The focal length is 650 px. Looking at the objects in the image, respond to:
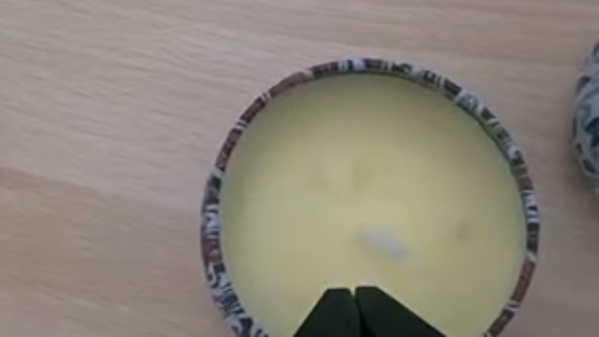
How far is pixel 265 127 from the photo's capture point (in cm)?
13.6

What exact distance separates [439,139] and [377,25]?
0.05m

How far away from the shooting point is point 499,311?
4.90 inches

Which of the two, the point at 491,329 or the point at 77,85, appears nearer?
the point at 491,329

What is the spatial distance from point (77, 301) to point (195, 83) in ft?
0.20

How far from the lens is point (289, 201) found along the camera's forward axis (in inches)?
5.28

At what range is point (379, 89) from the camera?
0.456 feet

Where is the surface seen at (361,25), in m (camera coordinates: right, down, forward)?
(0.016, -0.037, 0.171)

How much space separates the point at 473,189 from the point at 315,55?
57mm

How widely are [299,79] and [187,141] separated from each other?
1.50 inches

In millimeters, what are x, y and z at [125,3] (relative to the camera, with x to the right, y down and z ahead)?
(-46, -43, 171)

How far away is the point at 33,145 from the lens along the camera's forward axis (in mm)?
157

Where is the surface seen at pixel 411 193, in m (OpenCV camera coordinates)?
(0.023, 0.005, 0.135)

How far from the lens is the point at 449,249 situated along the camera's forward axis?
0.13m

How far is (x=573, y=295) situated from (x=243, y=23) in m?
0.10

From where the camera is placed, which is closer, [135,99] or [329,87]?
[329,87]

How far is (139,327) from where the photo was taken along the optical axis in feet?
0.48

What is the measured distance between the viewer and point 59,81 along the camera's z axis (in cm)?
16.3

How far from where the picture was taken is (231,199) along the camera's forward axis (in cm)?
13.1

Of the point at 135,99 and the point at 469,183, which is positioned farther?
the point at 135,99
